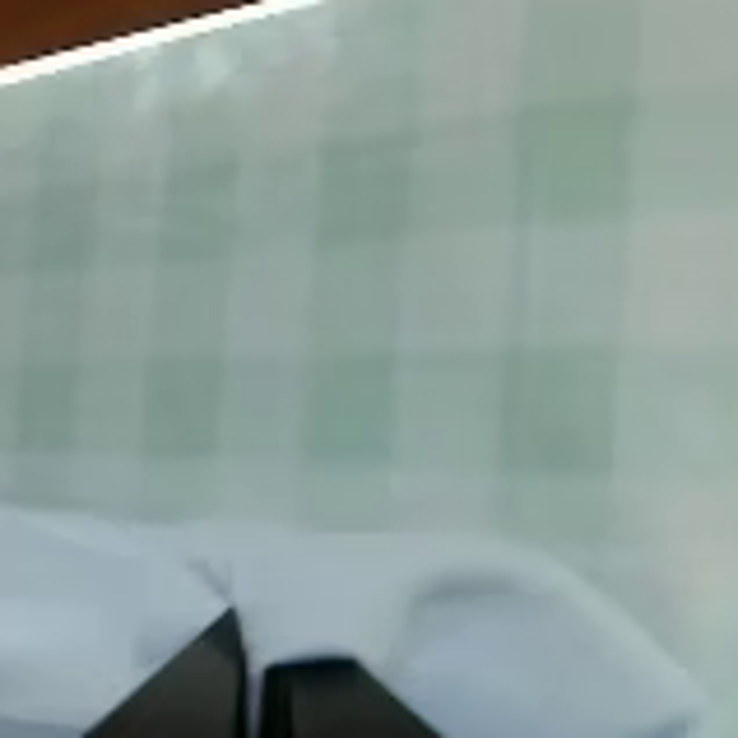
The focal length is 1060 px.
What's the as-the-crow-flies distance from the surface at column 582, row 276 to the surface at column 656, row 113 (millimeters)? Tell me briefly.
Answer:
Straight-line distance, the surface at column 582, row 276 to the surface at column 656, row 113: 55 mm.
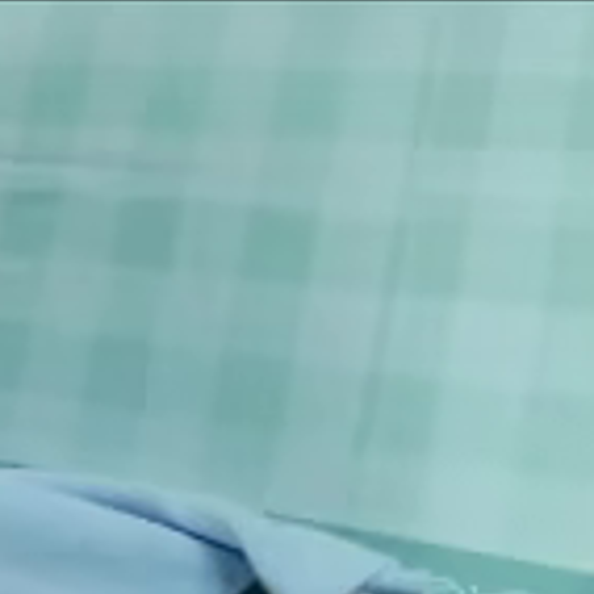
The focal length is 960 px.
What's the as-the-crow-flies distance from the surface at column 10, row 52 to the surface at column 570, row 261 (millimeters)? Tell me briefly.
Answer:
Straight-line distance, the surface at column 10, row 52 to the surface at column 570, row 261: 351 mm.
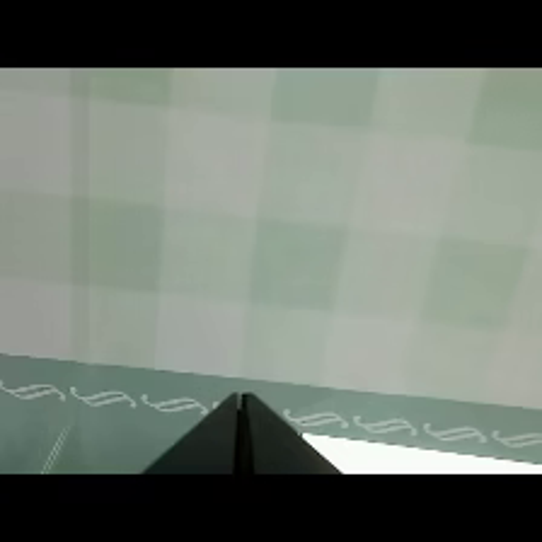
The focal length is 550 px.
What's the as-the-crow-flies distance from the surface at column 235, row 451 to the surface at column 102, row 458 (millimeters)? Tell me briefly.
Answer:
Straight-line distance, the surface at column 235, row 451 to the surface at column 102, row 458: 165 mm.
